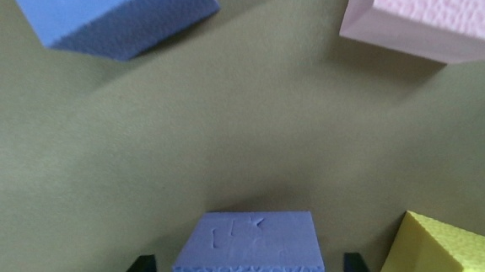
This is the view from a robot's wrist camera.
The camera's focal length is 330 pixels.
Which side of the purple block at pixel (x=248, y=270) is the inner side, facing the yellow block at pixel (x=452, y=267), in the image, left or right?
right

Suppose a gust pushed the purple block at pixel (x=248, y=270) rightward in the camera's view. Would that bring it nearer to the yellow block at pixel (x=452, y=267) side to side?
yes

